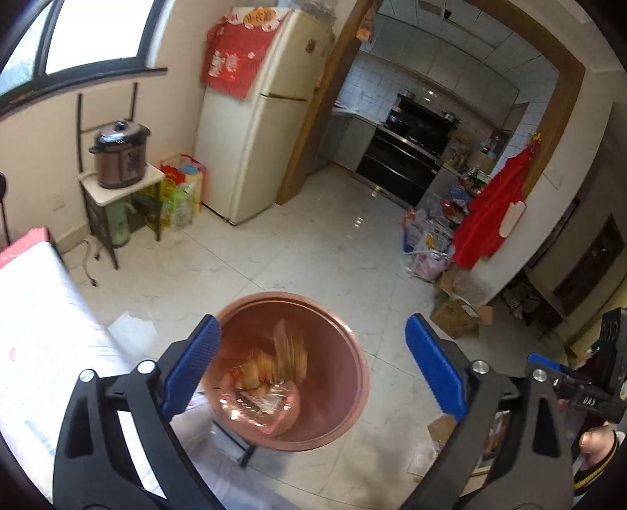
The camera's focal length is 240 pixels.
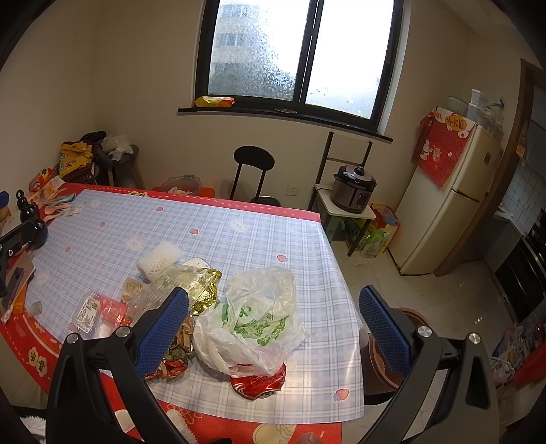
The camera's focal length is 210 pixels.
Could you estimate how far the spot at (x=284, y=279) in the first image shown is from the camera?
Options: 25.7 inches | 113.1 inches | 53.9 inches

53.9 inches

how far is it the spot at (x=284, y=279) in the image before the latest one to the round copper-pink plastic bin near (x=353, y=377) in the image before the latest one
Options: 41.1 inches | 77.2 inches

41.1 inches

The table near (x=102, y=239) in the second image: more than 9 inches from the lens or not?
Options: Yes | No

Yes

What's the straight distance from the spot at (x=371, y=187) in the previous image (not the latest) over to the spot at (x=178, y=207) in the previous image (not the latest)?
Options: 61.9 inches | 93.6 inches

93.6 inches

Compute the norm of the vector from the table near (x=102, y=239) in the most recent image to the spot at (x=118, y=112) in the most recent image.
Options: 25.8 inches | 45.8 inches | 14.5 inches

45.8 inches

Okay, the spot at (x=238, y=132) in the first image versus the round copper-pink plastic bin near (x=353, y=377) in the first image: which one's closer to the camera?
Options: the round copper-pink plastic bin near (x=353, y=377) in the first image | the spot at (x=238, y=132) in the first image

the round copper-pink plastic bin near (x=353, y=377) in the first image

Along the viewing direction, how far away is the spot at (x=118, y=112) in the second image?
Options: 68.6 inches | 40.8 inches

40.8 inches

